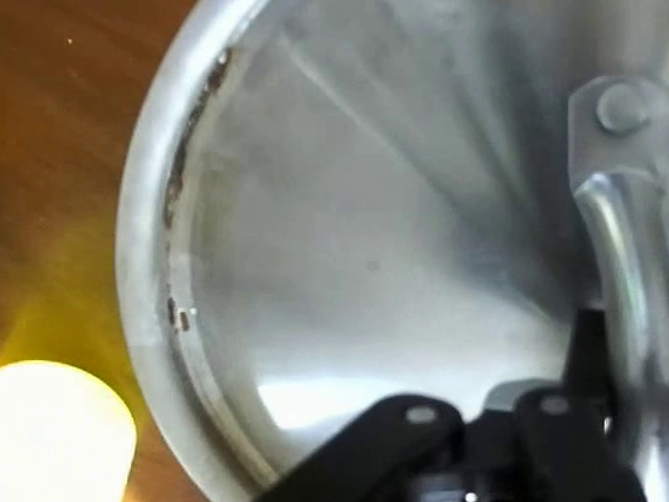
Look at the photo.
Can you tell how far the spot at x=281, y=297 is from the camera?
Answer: 0.183 m
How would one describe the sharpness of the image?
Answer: The image is somewhat blurry and lacks fine detail.
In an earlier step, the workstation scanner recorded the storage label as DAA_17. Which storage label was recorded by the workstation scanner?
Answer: The recorded storage label was DAA_17.
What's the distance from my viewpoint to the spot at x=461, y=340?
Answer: 0.178 m
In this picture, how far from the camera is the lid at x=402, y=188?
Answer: 0.170 m
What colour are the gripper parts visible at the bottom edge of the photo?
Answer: Mainly black
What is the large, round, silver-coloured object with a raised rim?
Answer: A metal lid
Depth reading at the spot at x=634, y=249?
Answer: 0.145 m
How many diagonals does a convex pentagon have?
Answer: Five diagonals
